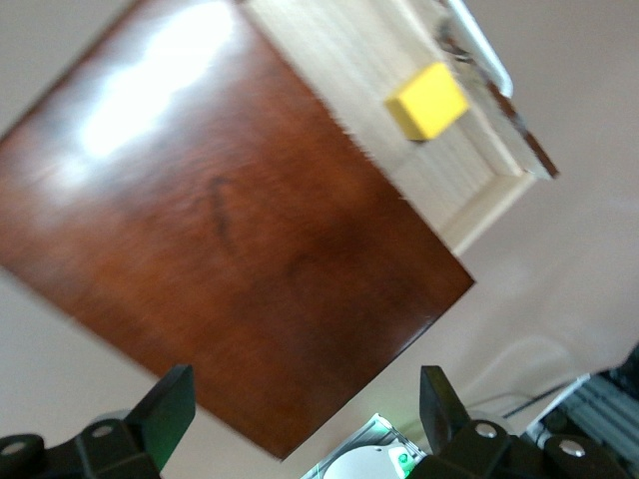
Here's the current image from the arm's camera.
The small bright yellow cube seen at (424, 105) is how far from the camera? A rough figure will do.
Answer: Around 0.35 metres.
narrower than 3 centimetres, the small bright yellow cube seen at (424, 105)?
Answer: No.
